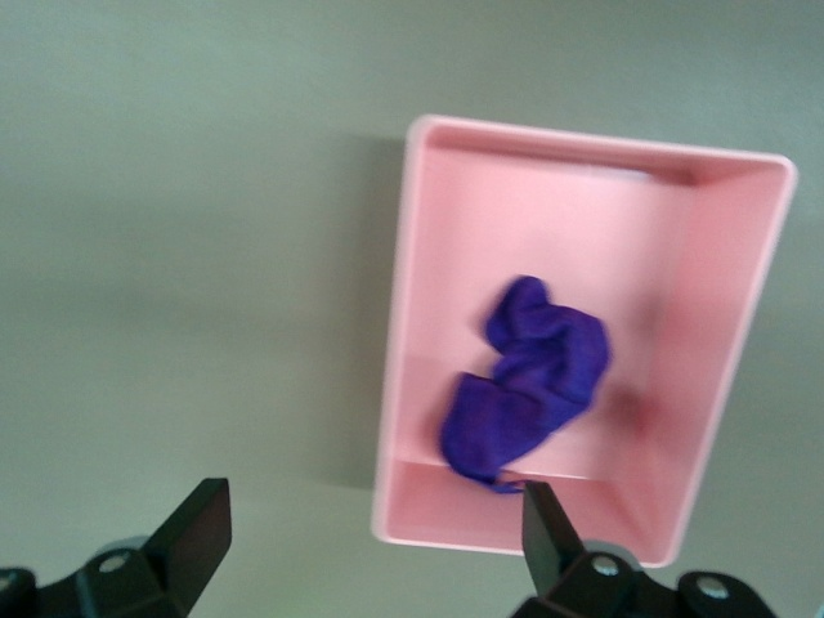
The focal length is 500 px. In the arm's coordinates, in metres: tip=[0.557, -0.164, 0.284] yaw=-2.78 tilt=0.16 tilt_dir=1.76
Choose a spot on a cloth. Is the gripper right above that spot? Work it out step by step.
Cloth: at (554, 348)
Where the gripper would land: (403, 322)
Offset right in the image ≈ 0.121 m
Offset up in the image ≈ -0.039 m
Image right, in the arm's axes = (cos(yaw), sin(yaw)) = (cos(-2.78), sin(-2.78)) = (-0.935, -0.354)
Image up, in the arm's axes = (-sin(yaw), cos(yaw)) = (0.354, -0.935)
Move = offset right · image right + offset up · image up = 0.121 · (-0.935, -0.354) + (-0.039) · (0.354, -0.935) = (-0.127, -0.006) m
New position = tip + move = (0.557, -0.164) + (-0.127, -0.006) = (0.430, -0.170) m
Distance to move = √((-0.127)² + (-0.006)²) = 0.127 m
Lined up (within 0.02 m)? 0.127 ≥ 0.02, so no
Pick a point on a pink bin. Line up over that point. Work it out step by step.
Pink bin: at (650, 237)
Where the gripper would land: (403, 322)
Offset right in the image ≈ 0.208 m
Offset up in the image ≈ 0.046 m
Image right, in the arm's axes = (cos(yaw), sin(yaw)) = (cos(-2.78), sin(-2.78)) = (-0.935, -0.354)
Image up, in the arm's axes = (-sin(yaw), cos(yaw)) = (0.354, -0.935)
Move = offset right · image right + offset up · image up = 0.208 · (-0.935, -0.354) + 0.046 · (0.354, -0.935) = (-0.178, -0.117) m
New position = tip + move = (0.557, -0.164) + (-0.178, -0.117) = (0.379, -0.281) m
Distance to move = √((-0.178)² + (-0.117)²) = 0.213 m
Lined up before moving (within 0.02 m)? 0.213 ≥ 0.02, so no
